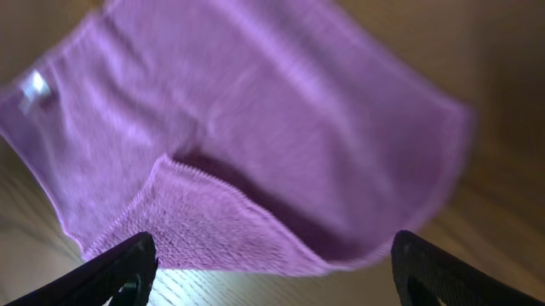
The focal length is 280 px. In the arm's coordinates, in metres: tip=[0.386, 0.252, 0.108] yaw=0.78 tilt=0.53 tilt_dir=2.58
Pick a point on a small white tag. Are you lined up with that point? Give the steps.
Small white tag: at (35, 87)
Where the gripper would land: (291, 211)
Gap right in the image: about -0.233 m
Gap up in the image: about 0.106 m
Image right, in the arm's axes = (cos(yaw), sin(yaw)) = (cos(0.78), sin(0.78)) = (0.711, 0.703)
Image up, in the arm's axes = (-sin(yaw), cos(yaw)) = (-0.703, 0.711)
Move = gap right * image right + gap up * image up = -0.233 * (0.711, 0.703) + 0.106 * (-0.703, 0.711) = (-0.240, -0.088) m
Goal = tip + move = (0.386, 0.252) + (-0.240, -0.088) = (0.146, 0.164) m
Length of the move = sqrt((-0.240)^2 + (-0.088)^2) = 0.256 m
Lined up (within 0.02 m)? 0.256 >= 0.02, so no
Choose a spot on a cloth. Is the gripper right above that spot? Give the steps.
Cloth: at (233, 131)
Where the gripper would land: (291, 211)
Gap right in the image: about -0.046 m
Gap up in the image: about 0.063 m
Image right, in the arm's axes = (cos(yaw), sin(yaw)) = (cos(0.78), sin(0.78)) = (0.711, 0.703)
Image up, in the arm's axes = (-sin(yaw), cos(yaw)) = (-0.703, 0.711)
Move = gap right * image right + gap up * image up = -0.046 * (0.711, 0.703) + 0.063 * (-0.703, 0.711) = (-0.077, 0.012) m
Goal = tip + move = (0.386, 0.252) + (-0.077, 0.012) = (0.309, 0.264) m
Length of the move = sqrt((-0.077)^2 + 0.012^2) = 0.078 m
Lined up (within 0.02 m)? 0.078 >= 0.02, so no
